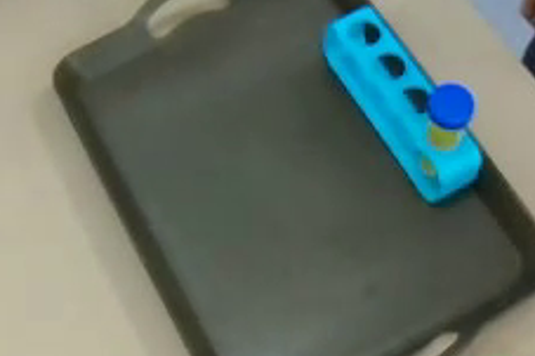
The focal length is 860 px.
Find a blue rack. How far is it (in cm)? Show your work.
Position in the image: (368, 60)
Edges: (341, 19), (463, 190)
Span in pixels = sqrt((463 - 341)^2 + (190 - 19)^2) = 210 px
Physical span: about 17.7 cm
Depth = focal length * physical span / span in pixels = 860 * 17.7 / 210 = 72.5 cm
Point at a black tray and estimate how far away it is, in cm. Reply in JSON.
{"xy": [305, 272], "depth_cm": 67.5}
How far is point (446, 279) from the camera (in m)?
0.659
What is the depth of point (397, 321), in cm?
64.8
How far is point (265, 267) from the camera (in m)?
0.680
